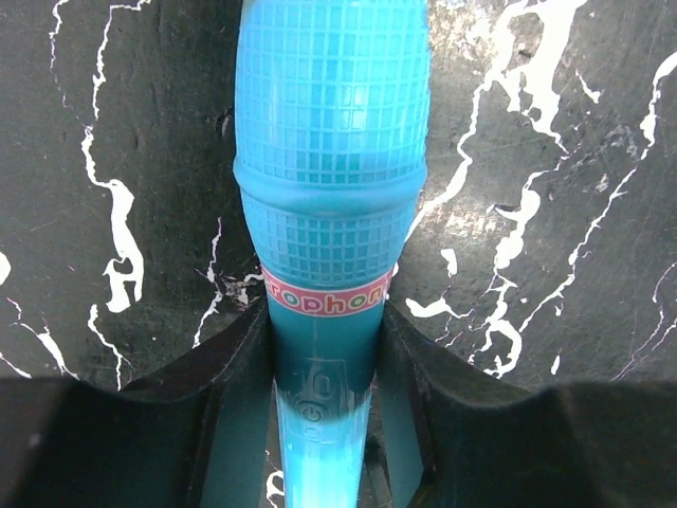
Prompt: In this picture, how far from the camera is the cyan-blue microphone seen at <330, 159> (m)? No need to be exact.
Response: 0.08 meters.

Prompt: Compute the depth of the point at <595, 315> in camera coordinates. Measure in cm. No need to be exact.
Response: 15 centimeters.

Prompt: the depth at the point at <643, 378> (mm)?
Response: 168 millimeters.

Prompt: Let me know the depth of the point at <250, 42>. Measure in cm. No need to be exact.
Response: 8 centimeters.

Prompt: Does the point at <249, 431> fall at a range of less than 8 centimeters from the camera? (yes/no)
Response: No.

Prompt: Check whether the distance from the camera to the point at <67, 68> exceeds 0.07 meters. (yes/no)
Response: Yes.

